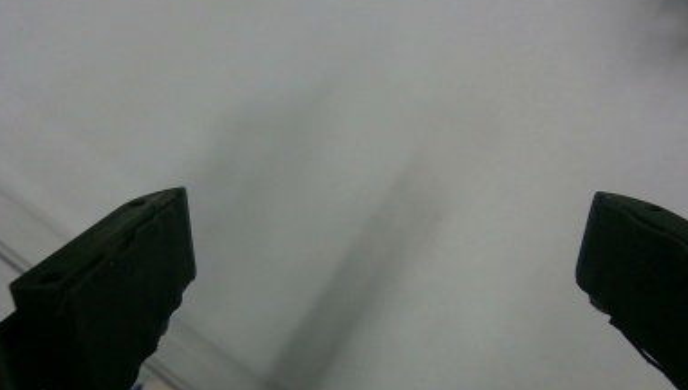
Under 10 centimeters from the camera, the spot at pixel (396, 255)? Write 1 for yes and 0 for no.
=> 0
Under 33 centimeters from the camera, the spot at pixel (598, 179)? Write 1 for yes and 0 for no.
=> 1
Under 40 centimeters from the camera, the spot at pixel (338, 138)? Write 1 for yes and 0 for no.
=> 1
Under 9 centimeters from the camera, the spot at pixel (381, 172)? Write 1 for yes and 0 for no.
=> 0
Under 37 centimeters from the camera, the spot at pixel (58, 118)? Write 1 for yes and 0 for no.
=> 1
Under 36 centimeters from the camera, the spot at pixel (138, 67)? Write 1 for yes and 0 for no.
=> 1
